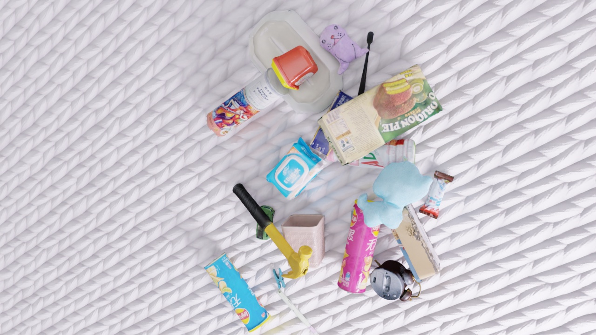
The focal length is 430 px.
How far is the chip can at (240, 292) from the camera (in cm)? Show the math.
Opposite edges: (215, 259), (261, 325)
Real size parallel to the image plane ≈ 21.4 cm
Size in pixels = √((261 - 215)² + (325 - 259)²) = 80 px
Depth = focal length × real size / size in pixels = 430 × 21.4 / 80 = 115.0 cm
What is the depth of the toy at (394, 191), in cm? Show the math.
Opposite edges: (417, 167), (366, 225)
Real size parallel to the image plane ≈ 16.4 cm
Size in pixels = √((417 - 366)² + (225 - 167)²) = 77 px
Depth = focal length × real size / size in pixels = 430 × 16.4 / 77 = 91.6 cm
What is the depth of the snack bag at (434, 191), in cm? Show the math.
Opposite edges: (444, 173), (427, 215)
Real size parallel to the image plane ≈ 10.2 cm
Size in pixels = √((444 - 427)² + (215 - 173)²) = 45 px
Depth = focal length × real size / size in pixels = 430 × 10.2 / 45 = 97.5 cm
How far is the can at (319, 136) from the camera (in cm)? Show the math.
Opposite edges: (345, 93), (317, 153)
Real size parallel to the image plane ≈ 14.9 cm
Size in pixels = √((345 - 317)² + (153 - 93)²) = 66 px
Depth = focal length × real size / size in pixels = 430 × 14.9 / 66 = 97.1 cm
